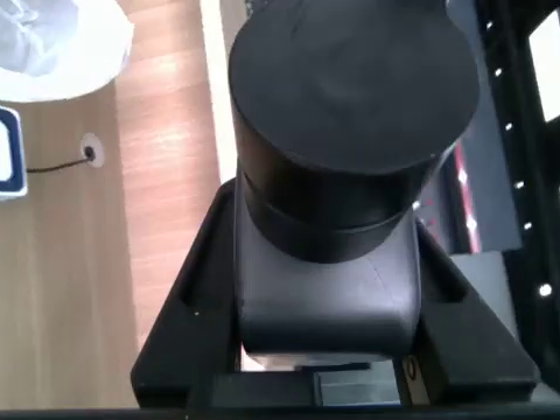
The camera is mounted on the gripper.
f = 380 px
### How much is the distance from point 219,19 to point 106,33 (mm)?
Roughly 145 mm.

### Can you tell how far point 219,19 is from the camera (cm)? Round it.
Estimated at 49 cm.

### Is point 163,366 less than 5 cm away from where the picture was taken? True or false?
False.

